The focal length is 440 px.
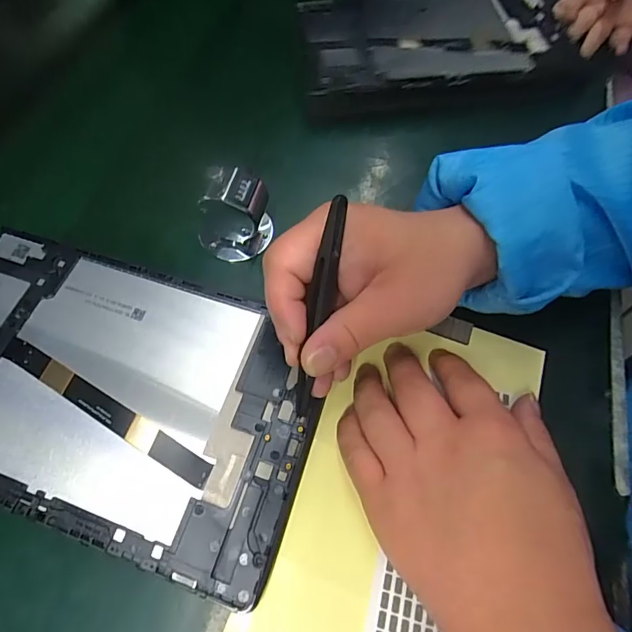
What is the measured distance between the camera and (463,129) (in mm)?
409

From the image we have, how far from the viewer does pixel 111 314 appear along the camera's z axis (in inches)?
10.17

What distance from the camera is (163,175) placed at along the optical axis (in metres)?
0.45

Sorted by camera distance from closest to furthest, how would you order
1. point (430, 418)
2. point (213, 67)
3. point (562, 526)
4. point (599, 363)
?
point (562, 526) → point (430, 418) → point (599, 363) → point (213, 67)

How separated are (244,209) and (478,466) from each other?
19.6 centimetres

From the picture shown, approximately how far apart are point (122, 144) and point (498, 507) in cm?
45.1

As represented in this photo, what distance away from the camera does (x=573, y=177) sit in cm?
24.3

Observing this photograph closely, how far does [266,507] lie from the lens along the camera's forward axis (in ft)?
0.71

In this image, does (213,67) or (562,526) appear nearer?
(562,526)

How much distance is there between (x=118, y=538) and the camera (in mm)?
205

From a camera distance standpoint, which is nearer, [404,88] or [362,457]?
[362,457]

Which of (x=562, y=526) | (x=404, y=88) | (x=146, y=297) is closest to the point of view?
(x=562, y=526)

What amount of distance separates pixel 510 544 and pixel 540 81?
1.235 feet

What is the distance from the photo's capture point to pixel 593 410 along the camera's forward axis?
283mm

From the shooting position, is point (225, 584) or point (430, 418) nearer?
point (225, 584)

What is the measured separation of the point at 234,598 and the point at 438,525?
97mm

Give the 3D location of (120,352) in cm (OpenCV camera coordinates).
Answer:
(-11.5, 2.1, 24.6)

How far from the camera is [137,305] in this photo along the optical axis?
0.863ft

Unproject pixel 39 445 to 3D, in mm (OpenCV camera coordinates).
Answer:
(-148, 69, 220)

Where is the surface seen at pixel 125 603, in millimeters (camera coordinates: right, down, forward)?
(-96, 143, 213)

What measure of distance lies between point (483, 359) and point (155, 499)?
211 millimetres

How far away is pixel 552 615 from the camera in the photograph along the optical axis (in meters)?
0.18

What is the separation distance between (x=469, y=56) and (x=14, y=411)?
0.44 metres
